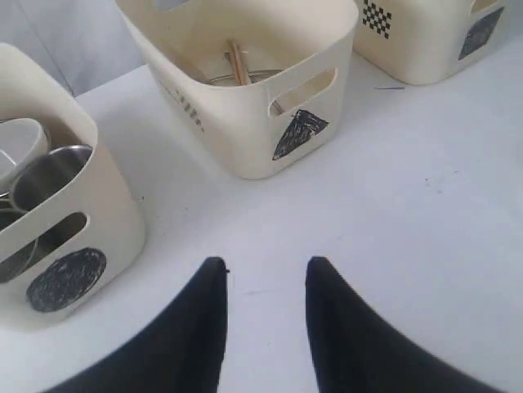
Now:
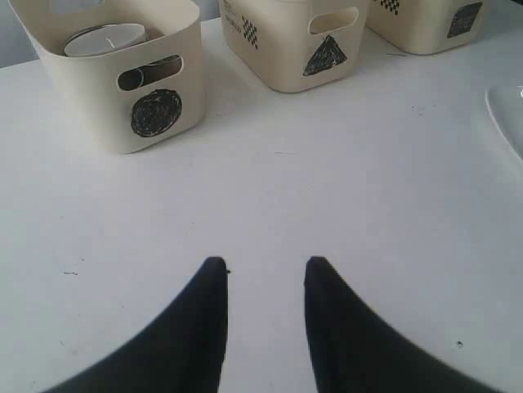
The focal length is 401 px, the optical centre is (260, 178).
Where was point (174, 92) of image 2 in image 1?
[86, 249]
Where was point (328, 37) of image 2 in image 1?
[300, 111]
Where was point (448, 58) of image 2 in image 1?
[461, 84]
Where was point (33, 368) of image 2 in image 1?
out of view
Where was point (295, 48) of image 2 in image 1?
[254, 137]
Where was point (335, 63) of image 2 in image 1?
[314, 133]
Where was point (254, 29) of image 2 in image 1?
[194, 111]
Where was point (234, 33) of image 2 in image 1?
[171, 99]
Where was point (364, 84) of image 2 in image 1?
[356, 147]
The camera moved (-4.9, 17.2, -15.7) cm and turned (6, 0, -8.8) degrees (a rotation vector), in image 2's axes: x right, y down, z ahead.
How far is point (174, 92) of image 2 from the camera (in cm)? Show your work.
Same point in image 1: (86, 249)
Lens distortion: small
With the camera's turn undone = (86, 249) rotated by (-6, 0, 8.8) degrees = (70, 265)
Disparity in y = 265 - 92 = 173 px
Pixels from centre = 265 - 178 = 87 px
Depth = (focal length × move down - pixels from centre × move ahead) / disparity = (401 × 17.2 - 87 × (-15.7)) / 173 = (6897.2 - (-1365.9)) / 173 = 8263.1 / 173 = 47.8 cm
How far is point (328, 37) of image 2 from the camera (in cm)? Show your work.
Same point in image 1: (300, 111)
Lens distortion: small
With the camera's turn undone = (300, 111) rotated by (-6, 0, 8.8) degrees = (306, 160)
Disparity in y = 160 - 37 = 123 px
Pixels from centre = 160 - 178 = -18 px
Depth = (focal length × move down - pixels from centre × move ahead) / disparity = (401 × 17.2 - (-18) × (-15.7)) / 123 = (6897.2 - 282.6) / 123 = 6614.6 / 123 = 53.8 cm
